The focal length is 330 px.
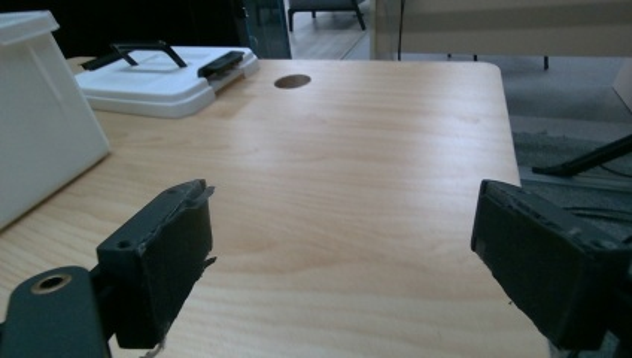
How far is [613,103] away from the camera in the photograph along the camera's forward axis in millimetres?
1519

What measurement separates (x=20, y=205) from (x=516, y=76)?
2.23m

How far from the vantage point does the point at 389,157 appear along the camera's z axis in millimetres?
270

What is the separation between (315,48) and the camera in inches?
102.34

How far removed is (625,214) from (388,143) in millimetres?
1142

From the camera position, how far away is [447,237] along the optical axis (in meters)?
0.20

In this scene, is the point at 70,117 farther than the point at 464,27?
No

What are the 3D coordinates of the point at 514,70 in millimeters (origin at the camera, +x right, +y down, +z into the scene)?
(1199, -647, 1934)

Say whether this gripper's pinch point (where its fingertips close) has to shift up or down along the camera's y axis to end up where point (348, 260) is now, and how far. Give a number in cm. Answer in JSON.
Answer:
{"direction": "down", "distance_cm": 4.2}

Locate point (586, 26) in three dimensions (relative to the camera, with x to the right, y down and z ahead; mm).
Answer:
(902, -507, 1072)

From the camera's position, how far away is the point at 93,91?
41.3 centimetres

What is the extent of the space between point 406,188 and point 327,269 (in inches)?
3.52

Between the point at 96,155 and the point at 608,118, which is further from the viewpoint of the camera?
the point at 608,118

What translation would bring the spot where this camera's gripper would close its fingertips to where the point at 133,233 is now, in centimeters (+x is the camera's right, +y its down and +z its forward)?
(-4.6, 0.5, -4.7)

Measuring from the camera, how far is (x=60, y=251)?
22.4 cm

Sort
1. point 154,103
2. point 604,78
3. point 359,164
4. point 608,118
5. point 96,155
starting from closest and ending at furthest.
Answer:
point 359,164 → point 96,155 → point 154,103 → point 608,118 → point 604,78

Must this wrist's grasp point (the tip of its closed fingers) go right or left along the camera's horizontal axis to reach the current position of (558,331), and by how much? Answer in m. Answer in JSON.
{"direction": "right", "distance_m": 0.040}

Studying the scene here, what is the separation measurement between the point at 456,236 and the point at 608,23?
132.4cm

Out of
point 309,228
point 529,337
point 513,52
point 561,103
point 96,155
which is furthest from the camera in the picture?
point 561,103

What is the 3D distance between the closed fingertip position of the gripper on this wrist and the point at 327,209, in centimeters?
11.7

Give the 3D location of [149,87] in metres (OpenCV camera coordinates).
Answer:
(-0.200, -0.110, 0.390)

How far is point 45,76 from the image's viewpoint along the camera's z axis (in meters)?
0.25

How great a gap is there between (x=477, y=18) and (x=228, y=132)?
129.9cm

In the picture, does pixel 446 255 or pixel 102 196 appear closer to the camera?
pixel 446 255

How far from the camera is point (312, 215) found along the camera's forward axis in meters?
0.23

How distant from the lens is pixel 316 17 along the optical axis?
3.49m

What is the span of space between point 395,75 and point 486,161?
203 millimetres
